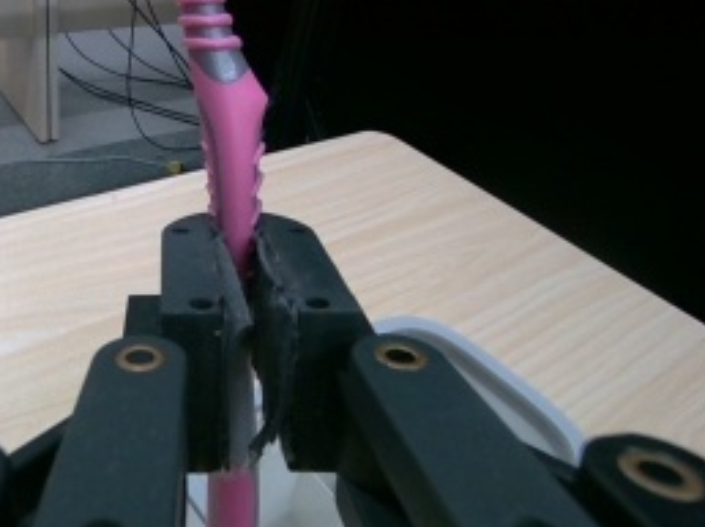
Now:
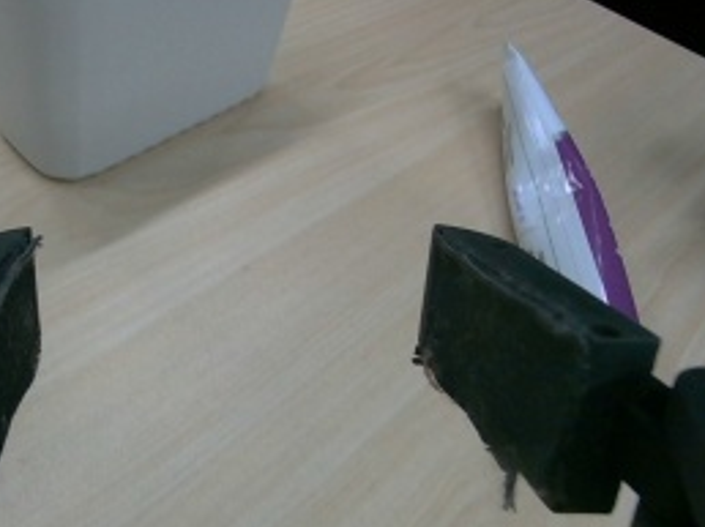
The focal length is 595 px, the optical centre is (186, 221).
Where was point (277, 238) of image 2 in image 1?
out of view
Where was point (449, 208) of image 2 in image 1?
out of view
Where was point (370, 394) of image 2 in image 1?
out of view
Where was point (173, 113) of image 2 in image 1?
out of view
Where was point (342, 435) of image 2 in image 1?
out of view
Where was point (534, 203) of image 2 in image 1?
out of view
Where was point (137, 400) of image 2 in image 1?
out of view
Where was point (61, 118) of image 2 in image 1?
out of view
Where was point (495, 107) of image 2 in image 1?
out of view
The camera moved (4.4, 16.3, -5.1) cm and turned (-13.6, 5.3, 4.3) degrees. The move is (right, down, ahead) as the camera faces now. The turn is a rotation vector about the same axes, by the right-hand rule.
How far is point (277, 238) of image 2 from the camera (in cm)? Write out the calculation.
In image 1: out of view, so can't triangulate
Estimated depth ~ 26.3 cm
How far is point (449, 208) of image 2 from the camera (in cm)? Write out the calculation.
In image 1: out of view, so can't triangulate
Estimated depth ~ 29.1 cm
